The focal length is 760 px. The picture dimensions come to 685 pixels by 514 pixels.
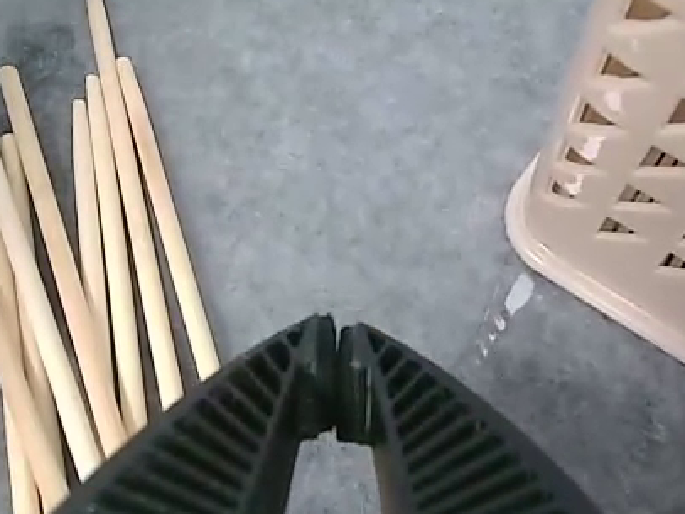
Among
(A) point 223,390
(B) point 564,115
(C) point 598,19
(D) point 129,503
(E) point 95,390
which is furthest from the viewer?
(E) point 95,390

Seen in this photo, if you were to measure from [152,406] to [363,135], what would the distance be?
0.096 m

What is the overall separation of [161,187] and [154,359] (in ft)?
0.163

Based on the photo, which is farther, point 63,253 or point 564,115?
point 63,253

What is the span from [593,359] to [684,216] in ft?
0.186

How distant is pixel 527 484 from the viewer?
9.1 centimetres

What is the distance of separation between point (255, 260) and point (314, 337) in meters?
0.087

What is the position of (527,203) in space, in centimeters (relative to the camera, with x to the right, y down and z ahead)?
(4.9, -1.4, 20.0)

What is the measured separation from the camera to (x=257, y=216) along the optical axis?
0.217m

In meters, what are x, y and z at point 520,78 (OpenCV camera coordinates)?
(0.056, -0.056, 0.234)

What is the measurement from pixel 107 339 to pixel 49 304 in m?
0.020

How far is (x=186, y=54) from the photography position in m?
0.242

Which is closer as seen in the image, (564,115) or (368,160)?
(564,115)

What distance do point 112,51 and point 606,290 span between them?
16.6 centimetres

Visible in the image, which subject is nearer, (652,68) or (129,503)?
(129,503)

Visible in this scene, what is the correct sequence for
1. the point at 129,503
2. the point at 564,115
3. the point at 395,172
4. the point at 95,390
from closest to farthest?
the point at 129,503 → the point at 564,115 → the point at 95,390 → the point at 395,172

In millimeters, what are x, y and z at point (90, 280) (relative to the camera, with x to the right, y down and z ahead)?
(-67, 6, 210)

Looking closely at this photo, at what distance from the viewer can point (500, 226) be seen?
21.3cm

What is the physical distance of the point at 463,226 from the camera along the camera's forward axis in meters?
0.213

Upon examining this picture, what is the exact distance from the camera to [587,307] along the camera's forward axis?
0.202 meters

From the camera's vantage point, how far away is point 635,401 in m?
0.191

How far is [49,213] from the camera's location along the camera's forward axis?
0.218 m

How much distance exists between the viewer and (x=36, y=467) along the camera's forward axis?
189 millimetres
